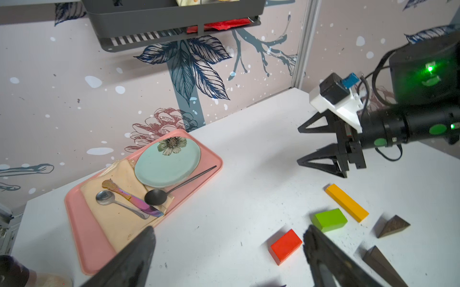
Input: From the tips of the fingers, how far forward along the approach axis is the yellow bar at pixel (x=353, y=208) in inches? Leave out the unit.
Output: 8.2
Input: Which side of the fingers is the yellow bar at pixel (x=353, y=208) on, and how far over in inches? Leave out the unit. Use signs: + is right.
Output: 11.6
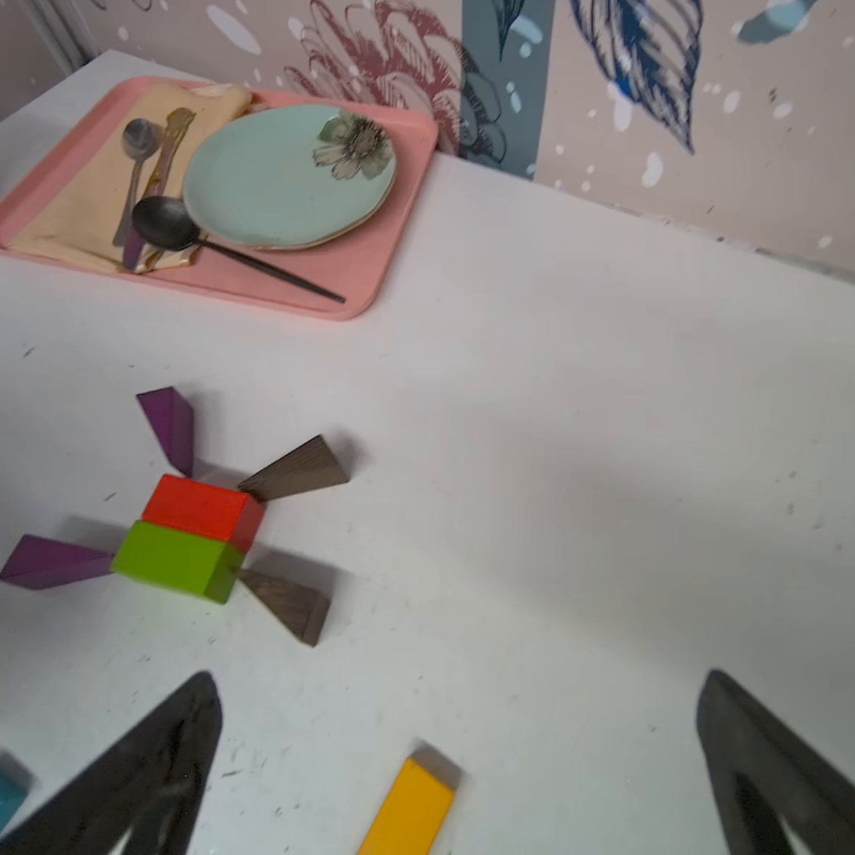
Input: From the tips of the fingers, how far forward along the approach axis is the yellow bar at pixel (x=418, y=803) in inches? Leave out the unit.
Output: 2.8
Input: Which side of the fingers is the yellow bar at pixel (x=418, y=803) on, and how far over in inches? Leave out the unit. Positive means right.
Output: -0.9
